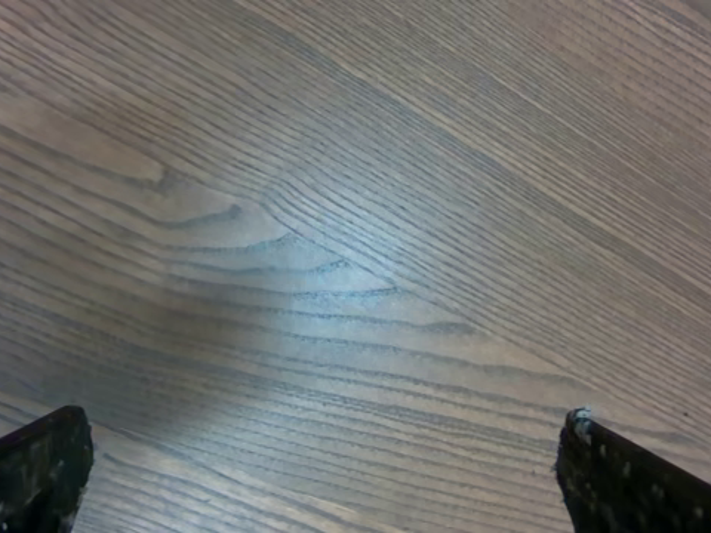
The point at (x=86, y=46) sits 21 centimetres from the camera.
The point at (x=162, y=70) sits 22 centimetres from the camera.
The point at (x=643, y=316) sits 32 centimetres from the camera.
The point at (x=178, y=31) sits 22 centimetres from the camera.
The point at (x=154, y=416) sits 23 centimetres from the camera.
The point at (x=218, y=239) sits 23 centimetres from the camera.
